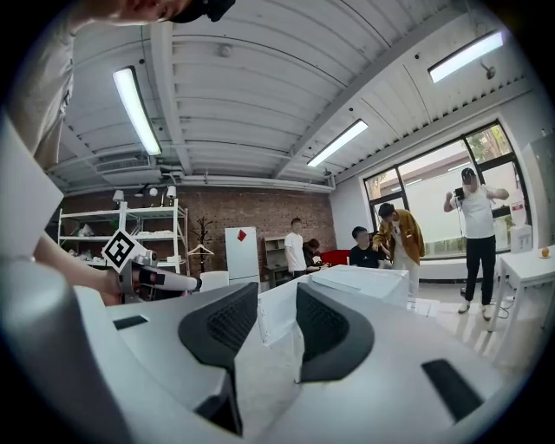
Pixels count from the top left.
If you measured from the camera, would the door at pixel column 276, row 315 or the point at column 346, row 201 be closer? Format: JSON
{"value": "door at pixel column 276, row 315"}

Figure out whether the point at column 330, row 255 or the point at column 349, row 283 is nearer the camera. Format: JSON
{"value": "point at column 349, row 283"}

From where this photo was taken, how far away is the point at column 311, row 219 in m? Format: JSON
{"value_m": 3.62}

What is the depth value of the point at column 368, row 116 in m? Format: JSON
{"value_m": 1.49}

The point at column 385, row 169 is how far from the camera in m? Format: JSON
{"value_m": 2.59}

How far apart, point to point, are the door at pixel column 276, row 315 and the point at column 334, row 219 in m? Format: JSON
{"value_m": 3.90}

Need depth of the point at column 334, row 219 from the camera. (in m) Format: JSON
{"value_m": 3.95}

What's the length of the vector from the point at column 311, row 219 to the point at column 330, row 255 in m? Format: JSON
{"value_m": 1.10}

